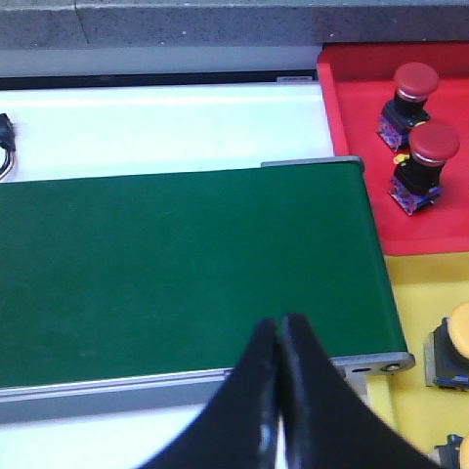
**What distance separates the red button located at (x=415, y=78) from the camera?**
16.1 in.

**Give me the width of the red button located at (x=415, y=78), please.**
1.4 in.

